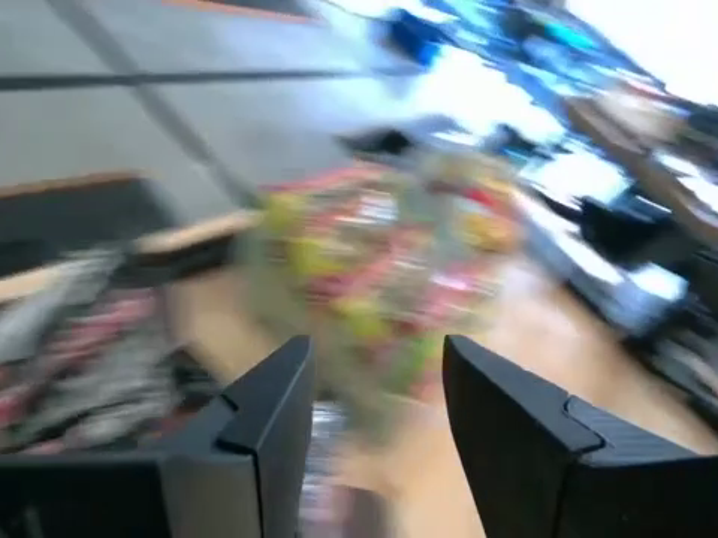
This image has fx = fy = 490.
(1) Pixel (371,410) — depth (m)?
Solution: The depth of pixel (371,410) is 0.33 m.
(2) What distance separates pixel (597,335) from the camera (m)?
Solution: The distance from the camera to pixel (597,335) is 0.69 m.
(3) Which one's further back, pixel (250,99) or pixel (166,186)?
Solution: Of the pair pixel (250,99) and pixel (166,186), the one farther out is pixel (250,99).
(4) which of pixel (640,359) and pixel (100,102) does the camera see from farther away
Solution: Measured from the camera, the farther of pixel (640,359) and pixel (100,102) is pixel (100,102).
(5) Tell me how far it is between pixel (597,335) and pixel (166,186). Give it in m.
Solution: The straight-line distance between pixel (597,335) and pixel (166,186) is 1.34 m.
